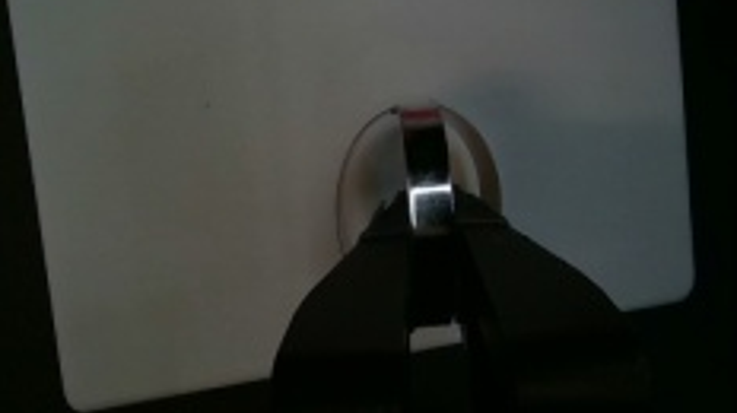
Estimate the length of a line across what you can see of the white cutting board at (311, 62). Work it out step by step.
Actual span: about 25.0 cm
Edges: (22, 82), (675, 38)
Span in the image = sqrt((675 - 22)^2 + (82 - 38)^2) = 654 px
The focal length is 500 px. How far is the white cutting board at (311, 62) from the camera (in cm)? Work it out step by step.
Depth = focal length * actual span / span in the image = 500 * 25.0 / 654 = 19.1 cm
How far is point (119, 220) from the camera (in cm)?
18.7
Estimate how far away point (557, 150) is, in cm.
19.7
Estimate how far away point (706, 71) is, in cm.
20.4
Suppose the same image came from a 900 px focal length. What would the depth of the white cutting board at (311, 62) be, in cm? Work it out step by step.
Depth = focal length * actual span / span in the image = 900 * 25.0 / 654 = 34.4 cm
